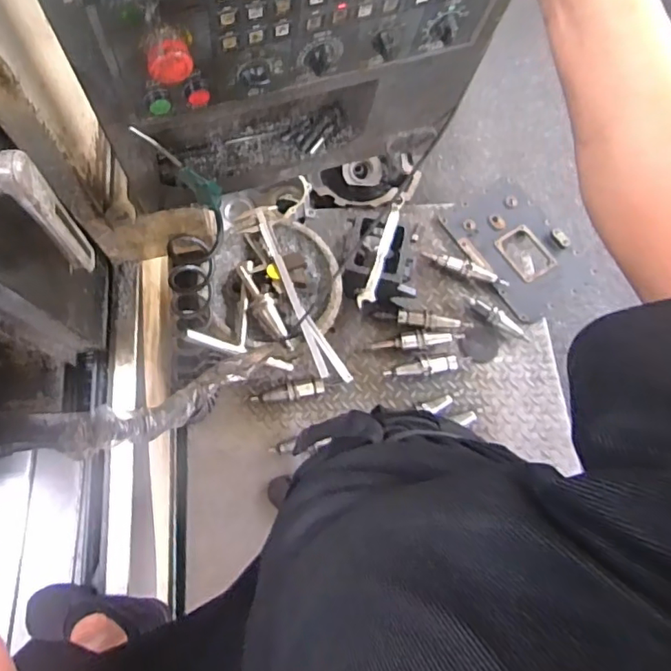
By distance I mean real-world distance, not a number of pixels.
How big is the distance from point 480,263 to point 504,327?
17.8cm

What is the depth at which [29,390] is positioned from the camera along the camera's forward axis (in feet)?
4.246

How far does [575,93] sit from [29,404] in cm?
134.0

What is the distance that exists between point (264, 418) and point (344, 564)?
1.021 meters

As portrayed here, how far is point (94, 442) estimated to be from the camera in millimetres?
588

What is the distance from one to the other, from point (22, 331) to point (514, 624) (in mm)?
697

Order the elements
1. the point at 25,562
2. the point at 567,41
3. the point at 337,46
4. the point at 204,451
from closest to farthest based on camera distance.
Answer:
the point at 567,41 < the point at 337,46 < the point at 25,562 < the point at 204,451

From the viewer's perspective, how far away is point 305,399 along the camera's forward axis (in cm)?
139.7

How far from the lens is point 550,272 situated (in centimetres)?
151.0

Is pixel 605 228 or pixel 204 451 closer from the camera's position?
pixel 605 228

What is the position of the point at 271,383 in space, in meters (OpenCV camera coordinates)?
(-0.179, 0.113, 1.398)

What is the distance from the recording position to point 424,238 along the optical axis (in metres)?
1.526

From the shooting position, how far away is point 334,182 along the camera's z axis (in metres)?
1.547

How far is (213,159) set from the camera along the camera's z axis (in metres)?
0.716

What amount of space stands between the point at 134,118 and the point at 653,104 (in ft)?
1.437

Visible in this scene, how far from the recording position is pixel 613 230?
396mm

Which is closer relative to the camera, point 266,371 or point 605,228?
point 605,228

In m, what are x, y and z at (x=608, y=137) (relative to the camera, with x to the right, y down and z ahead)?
(0.174, -0.133, 0.368)

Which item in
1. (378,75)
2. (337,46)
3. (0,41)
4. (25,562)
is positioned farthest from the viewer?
(25,562)

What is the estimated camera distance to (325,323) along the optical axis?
1124 mm

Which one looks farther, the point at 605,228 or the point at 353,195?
the point at 353,195

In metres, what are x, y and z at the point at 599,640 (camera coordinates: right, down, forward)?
(0.089, 0.104, 0.234)

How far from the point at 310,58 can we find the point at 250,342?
66.4cm
